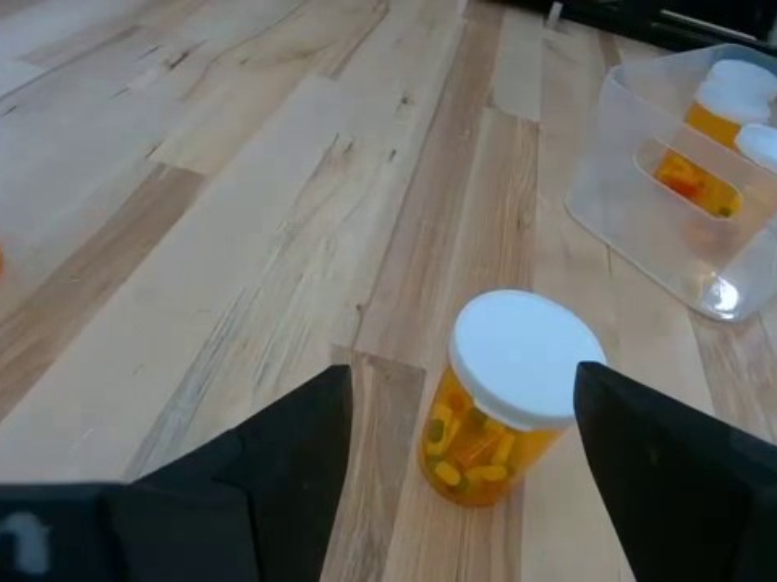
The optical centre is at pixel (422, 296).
- Compute the offset of the pill bottle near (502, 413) from the fingertips (where they meet when closed) in the camera frame, x forward, y right, z down, in m.
= (0.033, 0.012, 0.013)
